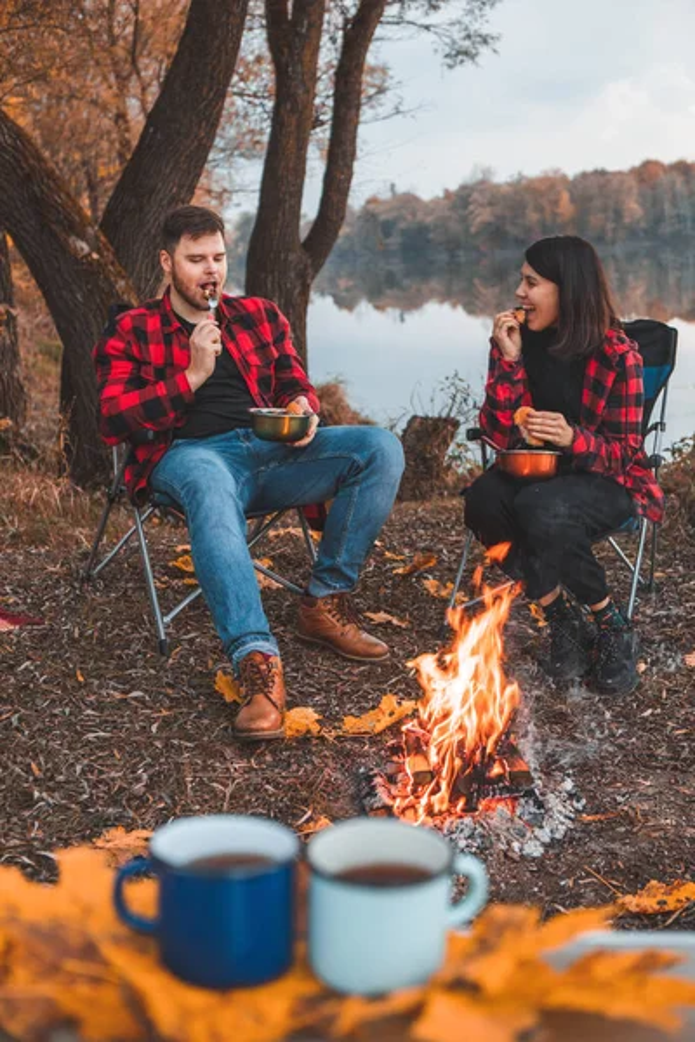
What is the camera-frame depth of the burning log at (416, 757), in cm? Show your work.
Edges: (406, 728), (423, 785)
Physical size parallel to the image plane ≈ 13.5 cm
Size in pixels = √((423 − 406)² + (785 − 728)²) = 59 px
Focal length ≈ 1140 px
Distance from the camera = focal length × physical size / size in pixels = 1140 × 13.5 / 59 = 260.8 cm
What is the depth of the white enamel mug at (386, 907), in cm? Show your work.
Edges: (308, 897), (488, 897)
Physical size parallel to the image plane ≈ 14.1 cm
Size in pixels = 488 − 308 = 180 px
Distance from the camera = focal length × physical size / size in pixels = 1140 × 14.1 / 180 = 89.3 cm
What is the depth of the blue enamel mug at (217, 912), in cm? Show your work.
Edges: (112, 899), (295, 899)
Physical size parallel to the image plane ≈ 14.3 cm
Size in pixels = 295 − 112 = 183 px
Distance from the camera = focal length × physical size / size in pixels = 1140 × 14.3 / 183 = 89.1 cm
